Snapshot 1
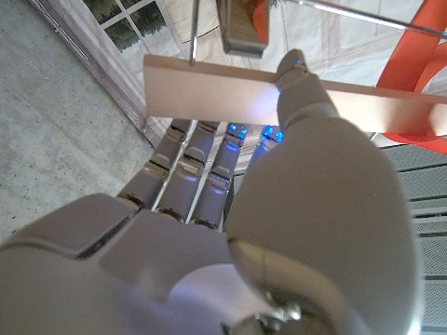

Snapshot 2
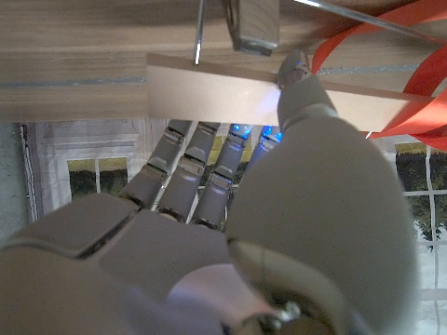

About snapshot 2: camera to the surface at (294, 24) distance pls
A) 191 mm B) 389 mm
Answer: A
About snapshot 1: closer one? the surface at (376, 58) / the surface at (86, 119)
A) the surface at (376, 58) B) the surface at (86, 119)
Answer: A
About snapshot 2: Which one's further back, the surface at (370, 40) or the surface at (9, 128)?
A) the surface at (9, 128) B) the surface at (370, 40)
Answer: A
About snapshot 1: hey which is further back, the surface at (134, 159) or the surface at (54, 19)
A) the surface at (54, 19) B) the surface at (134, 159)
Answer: B
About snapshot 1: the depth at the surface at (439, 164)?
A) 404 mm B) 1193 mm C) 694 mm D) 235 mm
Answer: B
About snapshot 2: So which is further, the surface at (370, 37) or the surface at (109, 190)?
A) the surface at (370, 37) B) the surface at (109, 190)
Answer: B
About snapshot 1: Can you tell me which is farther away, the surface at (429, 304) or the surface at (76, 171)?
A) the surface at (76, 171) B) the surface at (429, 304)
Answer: B
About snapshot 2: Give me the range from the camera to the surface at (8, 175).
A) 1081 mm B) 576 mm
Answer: B
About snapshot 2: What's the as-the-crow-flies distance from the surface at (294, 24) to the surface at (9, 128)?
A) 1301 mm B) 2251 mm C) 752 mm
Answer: C
